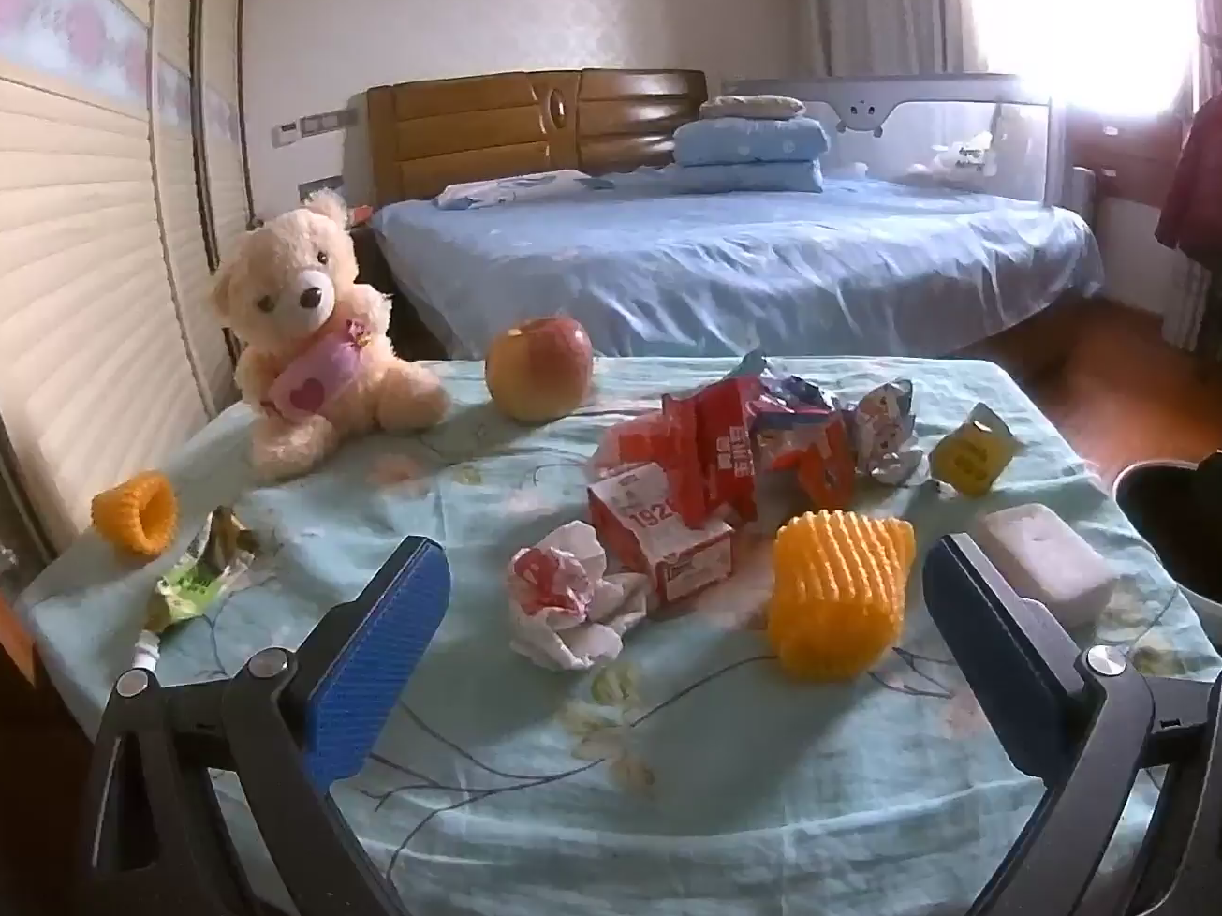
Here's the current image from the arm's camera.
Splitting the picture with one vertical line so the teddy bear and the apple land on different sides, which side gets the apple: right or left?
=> Right.
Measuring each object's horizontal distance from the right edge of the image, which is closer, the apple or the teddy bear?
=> The apple.
